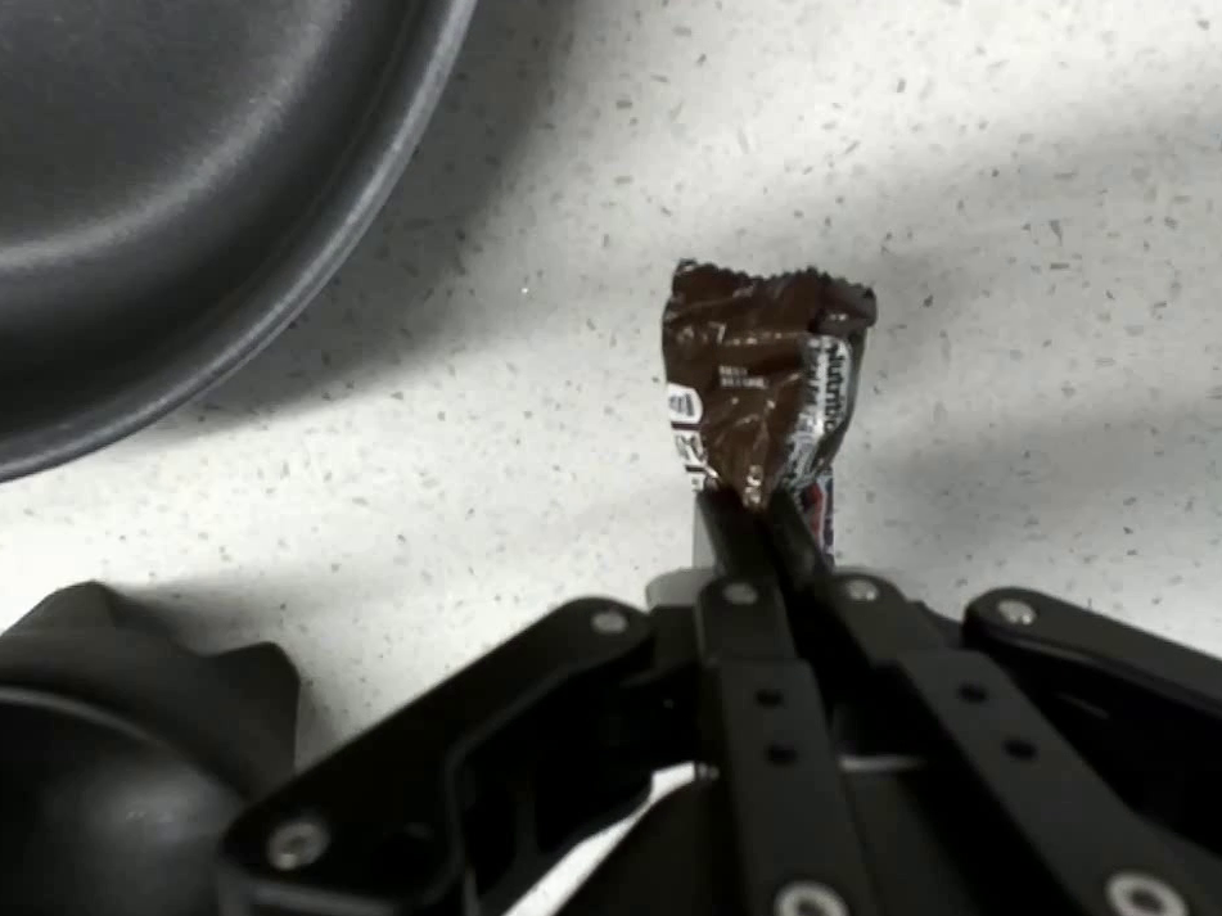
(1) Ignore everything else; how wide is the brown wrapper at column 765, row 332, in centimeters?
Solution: About 3.2 centimeters across.
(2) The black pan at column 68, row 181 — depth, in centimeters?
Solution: About 19.9 centimeters from the camera.
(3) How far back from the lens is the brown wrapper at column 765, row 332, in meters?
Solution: Roughly 0.150 meters from the viewpoint.
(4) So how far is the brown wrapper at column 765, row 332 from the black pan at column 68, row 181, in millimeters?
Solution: About 152 millimeters, straight-line.
